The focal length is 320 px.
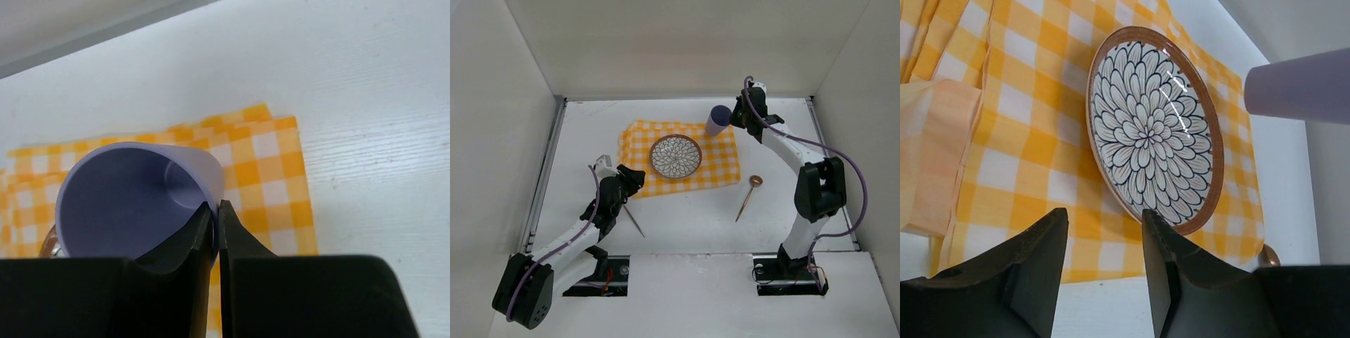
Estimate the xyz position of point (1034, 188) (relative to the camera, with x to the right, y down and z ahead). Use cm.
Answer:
(-6.6, 1.4, 22.9)

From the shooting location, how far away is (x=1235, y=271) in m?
0.08

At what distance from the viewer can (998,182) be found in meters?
0.21

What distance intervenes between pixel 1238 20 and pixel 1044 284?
25.47 inches

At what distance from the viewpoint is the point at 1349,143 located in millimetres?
771

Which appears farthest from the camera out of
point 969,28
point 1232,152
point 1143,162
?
point 1232,152

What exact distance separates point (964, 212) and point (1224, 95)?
404 mm

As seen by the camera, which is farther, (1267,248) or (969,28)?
(1267,248)

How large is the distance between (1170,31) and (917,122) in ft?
1.01

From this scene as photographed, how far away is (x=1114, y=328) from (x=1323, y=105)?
33.4 cm

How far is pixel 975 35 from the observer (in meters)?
0.22

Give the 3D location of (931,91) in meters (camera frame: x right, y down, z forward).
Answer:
(-0.112, -0.045, 0.181)

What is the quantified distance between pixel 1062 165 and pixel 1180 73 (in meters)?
0.19

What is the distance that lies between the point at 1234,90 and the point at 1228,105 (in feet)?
0.13

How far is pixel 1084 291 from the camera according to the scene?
25.4 centimetres

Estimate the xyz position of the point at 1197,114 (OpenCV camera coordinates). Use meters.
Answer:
(0.086, -0.064, 0.379)

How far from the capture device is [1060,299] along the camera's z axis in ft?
0.78

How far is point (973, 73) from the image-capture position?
0.21 m

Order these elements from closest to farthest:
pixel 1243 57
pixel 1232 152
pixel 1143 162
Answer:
pixel 1143 162, pixel 1232 152, pixel 1243 57

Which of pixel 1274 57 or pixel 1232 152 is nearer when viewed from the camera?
pixel 1232 152

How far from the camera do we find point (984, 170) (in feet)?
0.67

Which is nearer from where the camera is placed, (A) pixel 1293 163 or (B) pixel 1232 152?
(B) pixel 1232 152

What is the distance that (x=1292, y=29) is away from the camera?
0.62m
